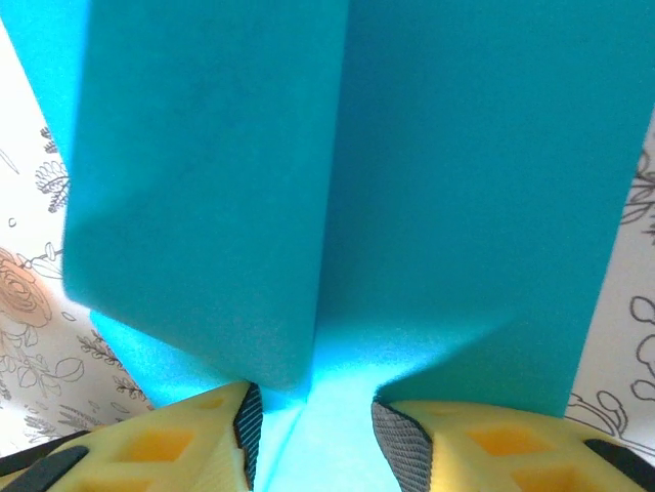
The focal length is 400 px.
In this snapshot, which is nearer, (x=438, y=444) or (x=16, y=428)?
(x=438, y=444)

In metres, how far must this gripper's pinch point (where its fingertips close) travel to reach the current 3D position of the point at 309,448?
0.02

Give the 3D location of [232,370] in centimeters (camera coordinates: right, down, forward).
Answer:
(-2.2, 2.8, 9.0)

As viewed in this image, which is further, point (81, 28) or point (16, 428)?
point (16, 428)

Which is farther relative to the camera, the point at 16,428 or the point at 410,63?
the point at 16,428

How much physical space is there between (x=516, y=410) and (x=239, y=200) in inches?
2.46

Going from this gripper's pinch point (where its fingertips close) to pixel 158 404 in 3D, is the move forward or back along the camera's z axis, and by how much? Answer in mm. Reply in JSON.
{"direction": "forward", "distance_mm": 18}

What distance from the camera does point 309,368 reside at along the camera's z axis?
0.284 ft

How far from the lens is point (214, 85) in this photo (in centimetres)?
6.1

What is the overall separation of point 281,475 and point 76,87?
0.11 m

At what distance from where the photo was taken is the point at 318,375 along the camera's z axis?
0.09 metres

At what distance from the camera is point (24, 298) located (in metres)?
0.12

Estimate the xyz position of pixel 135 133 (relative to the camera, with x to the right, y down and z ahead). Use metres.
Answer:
(-0.033, -0.019, 0.068)

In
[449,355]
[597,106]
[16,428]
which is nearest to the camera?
[597,106]

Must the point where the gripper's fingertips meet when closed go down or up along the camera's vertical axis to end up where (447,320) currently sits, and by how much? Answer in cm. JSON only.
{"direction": "up", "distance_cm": 2.2}

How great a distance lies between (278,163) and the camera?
0.06m

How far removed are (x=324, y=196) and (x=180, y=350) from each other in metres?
0.05

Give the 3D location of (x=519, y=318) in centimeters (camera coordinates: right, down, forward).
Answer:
(3.1, 1.2, 6.6)

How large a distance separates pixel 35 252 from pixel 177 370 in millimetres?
50

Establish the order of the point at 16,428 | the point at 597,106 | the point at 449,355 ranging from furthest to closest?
the point at 16,428
the point at 449,355
the point at 597,106

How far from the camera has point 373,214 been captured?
6.6 centimetres

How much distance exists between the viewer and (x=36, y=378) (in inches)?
5.60

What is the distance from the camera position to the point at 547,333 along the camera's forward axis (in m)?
0.07

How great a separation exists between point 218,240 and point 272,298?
0.049ft

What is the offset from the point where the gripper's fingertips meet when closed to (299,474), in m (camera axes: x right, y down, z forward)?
(-0.010, 0.029, 0.018)

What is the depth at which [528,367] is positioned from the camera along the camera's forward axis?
70 millimetres

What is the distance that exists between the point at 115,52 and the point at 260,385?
0.236ft
